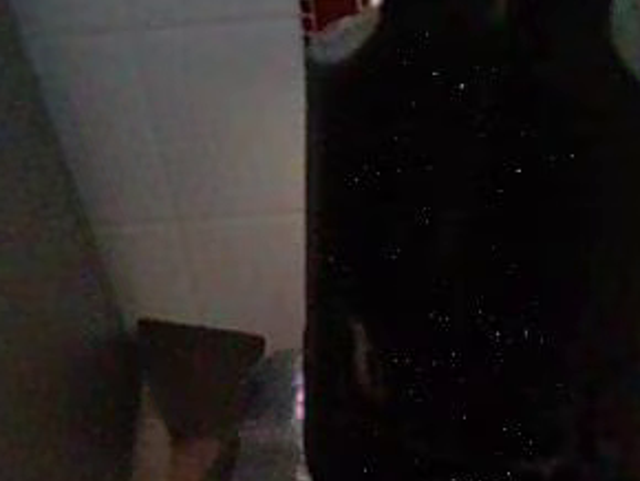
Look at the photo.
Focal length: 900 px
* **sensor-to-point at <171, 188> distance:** 1105 mm
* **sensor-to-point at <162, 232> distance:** 1139 mm
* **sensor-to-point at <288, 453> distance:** 68 mm
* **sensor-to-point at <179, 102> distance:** 1044 mm
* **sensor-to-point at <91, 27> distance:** 1000 mm
